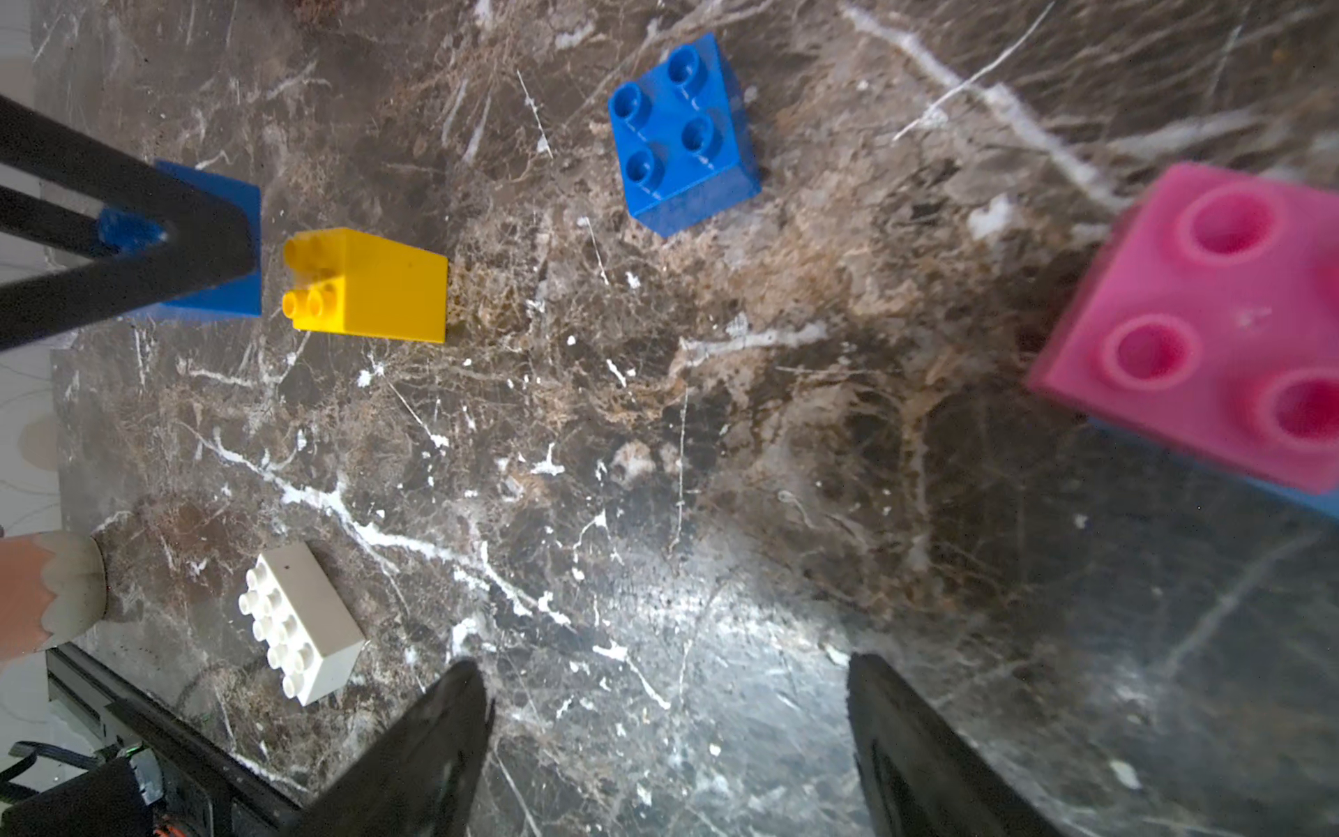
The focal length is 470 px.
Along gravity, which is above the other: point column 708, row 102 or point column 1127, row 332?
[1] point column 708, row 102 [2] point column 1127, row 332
2
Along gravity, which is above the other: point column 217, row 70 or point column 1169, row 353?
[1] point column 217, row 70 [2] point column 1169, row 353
2
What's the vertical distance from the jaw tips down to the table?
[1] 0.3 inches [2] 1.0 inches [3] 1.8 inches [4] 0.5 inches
3
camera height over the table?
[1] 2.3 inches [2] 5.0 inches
2
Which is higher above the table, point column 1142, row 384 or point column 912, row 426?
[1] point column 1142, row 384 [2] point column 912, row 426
1
